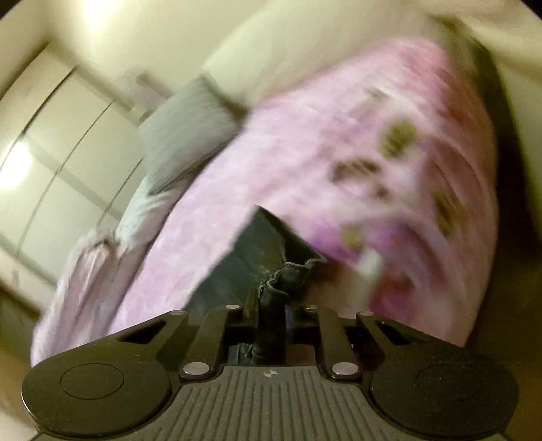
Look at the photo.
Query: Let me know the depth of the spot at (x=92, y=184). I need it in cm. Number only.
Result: 187.6
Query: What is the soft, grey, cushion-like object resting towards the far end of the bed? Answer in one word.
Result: Pillow
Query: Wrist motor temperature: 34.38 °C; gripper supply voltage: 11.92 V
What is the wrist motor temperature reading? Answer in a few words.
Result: 34.38 °C
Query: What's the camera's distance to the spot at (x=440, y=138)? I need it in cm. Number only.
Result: 23.3
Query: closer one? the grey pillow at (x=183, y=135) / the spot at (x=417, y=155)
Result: spot at (x=417, y=155)
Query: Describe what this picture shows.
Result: A black gripper is holding part of a dark cloth over a bed covered with a floral sheet, with a pillow further back.
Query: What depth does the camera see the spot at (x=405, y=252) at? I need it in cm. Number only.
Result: 21.0
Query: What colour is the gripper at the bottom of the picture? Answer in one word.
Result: Black
